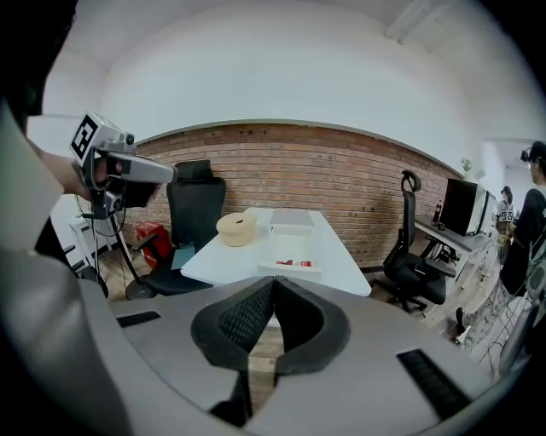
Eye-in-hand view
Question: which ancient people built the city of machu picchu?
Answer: the inca built machu picchu, in the 15th century.

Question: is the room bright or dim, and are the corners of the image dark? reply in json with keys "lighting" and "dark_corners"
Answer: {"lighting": "bright", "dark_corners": true}

Question: Which object, the point at (x=307, y=250) or the point at (x=295, y=197), has more distance to the camera? Use a full sentence.
Answer: Of the point at (x=307, y=250) and the point at (x=295, y=197), the one with the larger depth is the point at (x=295, y=197).

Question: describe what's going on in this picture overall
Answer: it's a wide fisheye view of an indoor workspace with a brick-patterned wall below a plain white one. a white table with a few things on it sits in the middle, with black office chairs on either side. an arm on the left holds a device with a black and white square marker, and someone in dark clothes is at the right edge.

Question: Give me the range from the camera to the box near (x=291, y=255). No need to be exact. Use a full sentence.
Answer: The picture puts the box near (x=291, y=255) at a depth of 17 inches.

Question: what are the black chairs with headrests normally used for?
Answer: they're office chairs, normally used for sitting at a desk or table while working.

Question: How far away from the viewer does the point at (x=332, y=161) sit? No need to be exact. Use a full sentence.
Answer: The distance from the camera to the point at (x=332, y=161) comes out to 39 inches.

